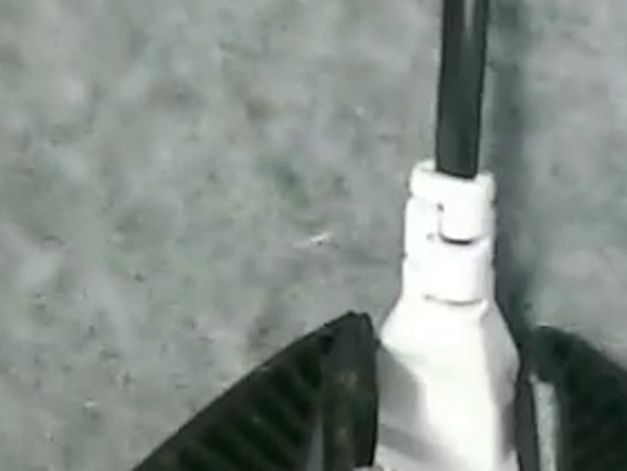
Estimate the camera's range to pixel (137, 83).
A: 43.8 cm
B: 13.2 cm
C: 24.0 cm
B
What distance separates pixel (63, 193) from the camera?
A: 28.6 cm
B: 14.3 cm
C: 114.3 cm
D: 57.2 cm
B
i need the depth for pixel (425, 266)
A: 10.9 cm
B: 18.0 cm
A
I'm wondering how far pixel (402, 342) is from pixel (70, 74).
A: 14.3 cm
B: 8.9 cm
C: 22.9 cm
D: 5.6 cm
D
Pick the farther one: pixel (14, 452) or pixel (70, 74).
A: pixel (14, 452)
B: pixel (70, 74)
A
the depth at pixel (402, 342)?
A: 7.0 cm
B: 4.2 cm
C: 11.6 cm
C
